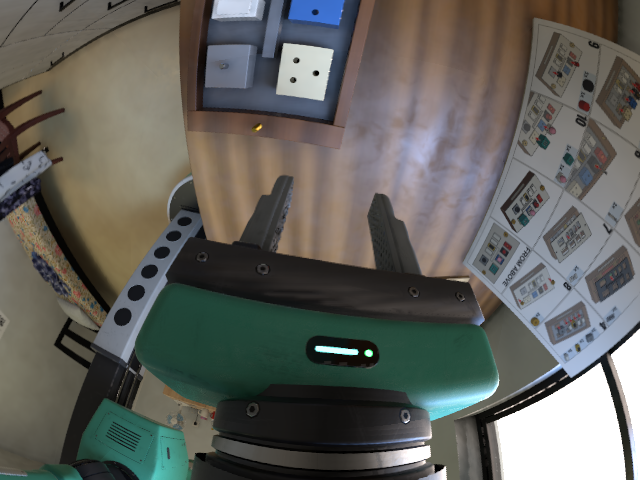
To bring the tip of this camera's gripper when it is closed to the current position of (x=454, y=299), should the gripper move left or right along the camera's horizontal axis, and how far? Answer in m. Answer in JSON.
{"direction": "right", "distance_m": 0.040}

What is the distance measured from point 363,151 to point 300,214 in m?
0.127

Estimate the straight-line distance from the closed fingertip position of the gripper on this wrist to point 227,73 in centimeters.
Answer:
15.8

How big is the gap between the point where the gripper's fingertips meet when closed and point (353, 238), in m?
0.214

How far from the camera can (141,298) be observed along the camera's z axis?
0.595 m

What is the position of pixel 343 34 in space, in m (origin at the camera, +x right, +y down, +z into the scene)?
(0.022, -0.192, 0.167)

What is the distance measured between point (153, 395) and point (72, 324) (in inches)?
59.95

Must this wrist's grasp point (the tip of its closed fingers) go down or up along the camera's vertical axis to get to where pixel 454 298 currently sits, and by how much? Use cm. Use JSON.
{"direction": "down", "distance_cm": 5.1}

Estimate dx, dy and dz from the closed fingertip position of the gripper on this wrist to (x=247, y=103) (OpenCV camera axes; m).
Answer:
(-0.084, -0.112, 0.053)

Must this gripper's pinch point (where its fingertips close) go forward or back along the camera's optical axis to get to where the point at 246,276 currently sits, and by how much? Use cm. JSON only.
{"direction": "back", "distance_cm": 9.2}

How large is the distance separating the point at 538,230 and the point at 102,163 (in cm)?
198.9

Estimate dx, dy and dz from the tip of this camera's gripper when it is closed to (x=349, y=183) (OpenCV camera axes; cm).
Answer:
(3.0, -4.5, 14.8)

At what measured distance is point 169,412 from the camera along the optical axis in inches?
80.75

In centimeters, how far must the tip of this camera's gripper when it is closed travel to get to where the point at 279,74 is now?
12.8

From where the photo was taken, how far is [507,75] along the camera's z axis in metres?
0.186

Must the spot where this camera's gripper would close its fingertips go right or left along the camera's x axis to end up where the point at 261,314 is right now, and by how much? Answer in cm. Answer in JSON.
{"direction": "left", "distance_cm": 2.4}

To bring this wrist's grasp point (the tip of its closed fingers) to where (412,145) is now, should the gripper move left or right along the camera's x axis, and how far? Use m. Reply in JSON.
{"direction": "right", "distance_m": 0.107}

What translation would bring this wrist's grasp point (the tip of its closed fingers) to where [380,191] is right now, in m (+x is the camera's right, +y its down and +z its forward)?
(0.073, -0.036, 0.153)

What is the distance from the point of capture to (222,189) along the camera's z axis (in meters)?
0.324

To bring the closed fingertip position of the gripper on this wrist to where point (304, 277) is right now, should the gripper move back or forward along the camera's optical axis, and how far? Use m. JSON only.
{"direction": "back", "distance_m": 0.088}
